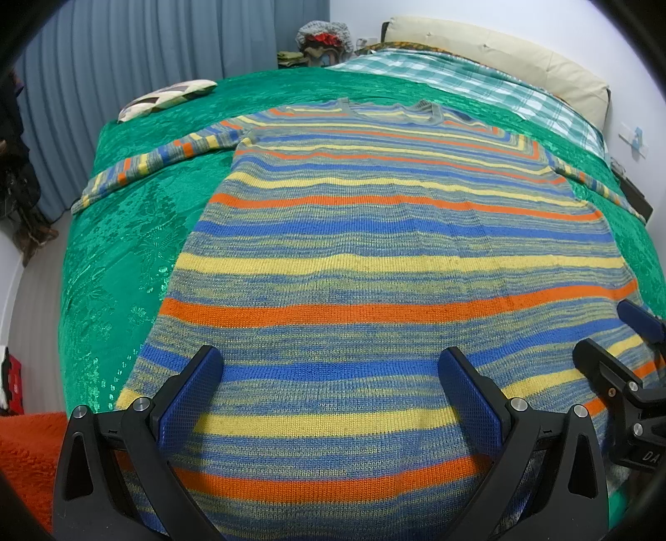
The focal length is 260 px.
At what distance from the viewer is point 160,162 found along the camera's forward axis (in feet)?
0.791

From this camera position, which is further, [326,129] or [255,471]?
[326,129]

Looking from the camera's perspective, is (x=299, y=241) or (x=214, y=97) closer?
(x=299, y=241)

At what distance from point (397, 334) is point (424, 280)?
3.6cm

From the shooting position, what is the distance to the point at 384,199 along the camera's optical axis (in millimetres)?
177

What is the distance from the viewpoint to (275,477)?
68mm

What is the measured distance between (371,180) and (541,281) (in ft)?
0.490

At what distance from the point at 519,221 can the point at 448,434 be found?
0.581ft

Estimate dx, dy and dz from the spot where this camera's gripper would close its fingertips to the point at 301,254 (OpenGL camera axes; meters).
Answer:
(-0.016, 0.047, -0.012)

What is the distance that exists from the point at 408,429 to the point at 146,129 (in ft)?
2.302

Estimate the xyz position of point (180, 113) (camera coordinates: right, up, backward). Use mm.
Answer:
(-389, 421, -474)

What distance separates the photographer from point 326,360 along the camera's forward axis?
0.101 metres

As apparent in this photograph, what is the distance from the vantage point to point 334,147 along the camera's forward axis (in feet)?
0.794

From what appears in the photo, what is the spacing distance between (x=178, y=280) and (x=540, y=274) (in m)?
0.228

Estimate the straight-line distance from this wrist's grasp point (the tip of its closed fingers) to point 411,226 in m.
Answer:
0.089

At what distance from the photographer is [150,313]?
0.123 meters

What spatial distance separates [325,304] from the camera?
11.8 cm

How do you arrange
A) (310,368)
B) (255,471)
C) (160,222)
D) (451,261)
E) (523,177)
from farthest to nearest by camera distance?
(523,177) → (160,222) → (451,261) → (310,368) → (255,471)

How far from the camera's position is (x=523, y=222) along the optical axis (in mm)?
165

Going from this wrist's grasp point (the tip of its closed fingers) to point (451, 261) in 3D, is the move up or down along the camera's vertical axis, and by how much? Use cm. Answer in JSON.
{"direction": "up", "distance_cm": 4.4}

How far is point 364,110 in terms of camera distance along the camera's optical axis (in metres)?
0.353

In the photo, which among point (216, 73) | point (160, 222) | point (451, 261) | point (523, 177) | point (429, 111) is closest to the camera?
point (451, 261)

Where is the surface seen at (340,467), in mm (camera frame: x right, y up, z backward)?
(4, -67, -71)

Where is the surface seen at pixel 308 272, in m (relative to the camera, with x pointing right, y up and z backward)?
(-0.012, 0.002, -0.133)

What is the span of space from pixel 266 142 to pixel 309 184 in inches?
4.42

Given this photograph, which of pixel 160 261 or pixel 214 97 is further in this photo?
pixel 214 97

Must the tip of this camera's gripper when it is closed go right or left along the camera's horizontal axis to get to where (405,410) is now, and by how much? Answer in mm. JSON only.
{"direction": "right", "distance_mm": 29}
